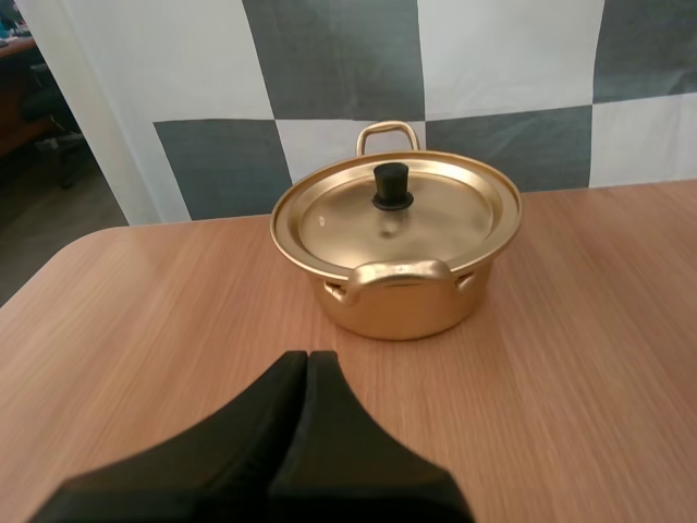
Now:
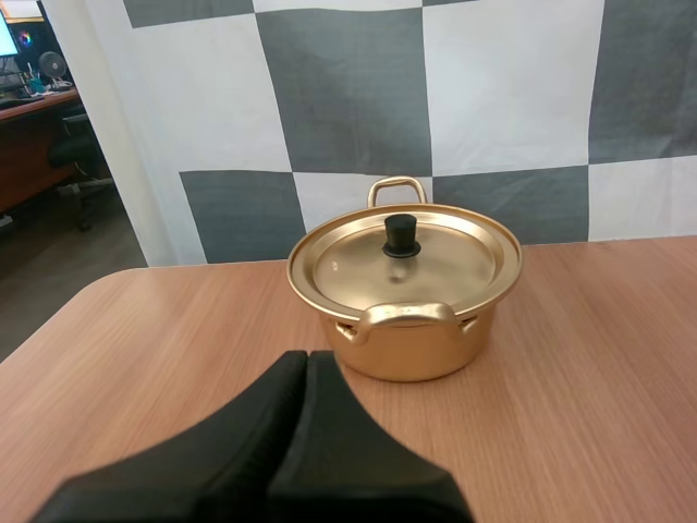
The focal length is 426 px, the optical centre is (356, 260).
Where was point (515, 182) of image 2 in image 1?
[513, 125]
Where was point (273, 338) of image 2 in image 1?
[261, 297]
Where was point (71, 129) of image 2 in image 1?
[41, 79]
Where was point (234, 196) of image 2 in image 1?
[214, 147]
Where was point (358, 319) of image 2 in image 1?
[347, 279]
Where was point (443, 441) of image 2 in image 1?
[439, 401]
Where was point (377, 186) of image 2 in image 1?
[366, 133]
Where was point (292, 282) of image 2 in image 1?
[276, 240]
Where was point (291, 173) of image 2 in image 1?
[273, 121]
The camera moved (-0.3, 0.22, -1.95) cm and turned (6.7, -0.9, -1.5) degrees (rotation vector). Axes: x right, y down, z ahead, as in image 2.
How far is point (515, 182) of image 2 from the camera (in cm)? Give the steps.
Same point in image 1: (513, 125)
Lens distortion: small
Corrected for the turn = (513, 125) rotated by (-6.7, 0.9, 1.5) degrees = (519, 182)
Shift in x = 519 − 515 = 4 px, too small to triangulate
Estimated depth ≈ 43.9 cm
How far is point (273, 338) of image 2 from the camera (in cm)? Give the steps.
Same point in image 1: (261, 297)
Lens distortion: small
Corrected for the turn = (261, 297) rotated by (-6.7, 0.9, 1.5) degrees = (265, 345)
Shift in x = 265 − 273 = -8 px, too small to triangulate
Estimated depth ≈ 35.6 cm
